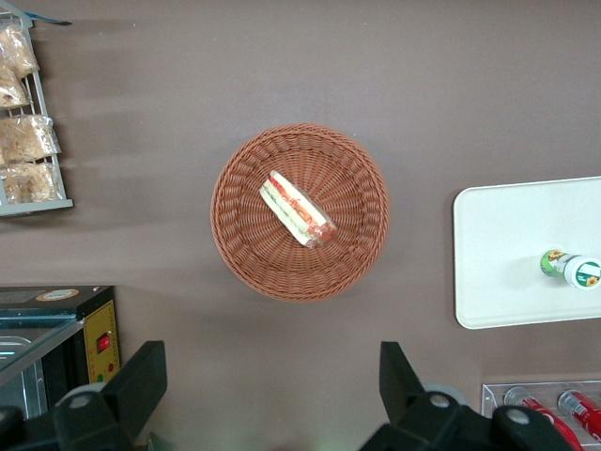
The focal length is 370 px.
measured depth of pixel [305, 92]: 59.3 cm
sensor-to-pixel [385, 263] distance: 64.1 cm
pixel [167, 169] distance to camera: 60.8 cm
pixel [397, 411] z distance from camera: 11.6 cm
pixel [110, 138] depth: 59.6 cm
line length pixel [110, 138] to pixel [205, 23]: 24.1 cm
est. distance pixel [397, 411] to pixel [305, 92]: 55.5 cm
